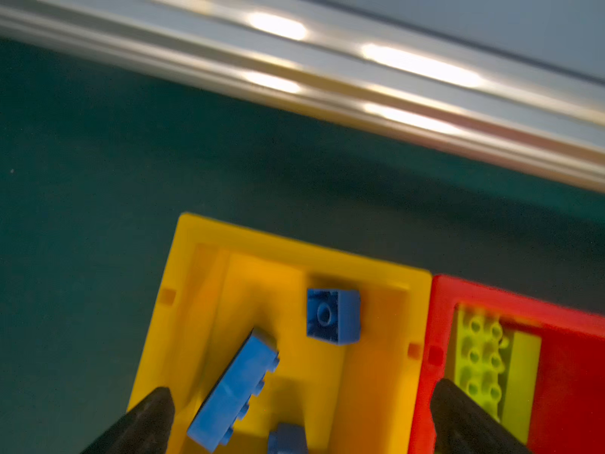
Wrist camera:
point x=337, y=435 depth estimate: 162 mm.
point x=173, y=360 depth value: 112 mm.
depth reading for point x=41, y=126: 189 mm.
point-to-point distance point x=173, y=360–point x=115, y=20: 139 mm.
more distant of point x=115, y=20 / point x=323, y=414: Point x=323, y=414.
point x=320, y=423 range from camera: 174 mm.
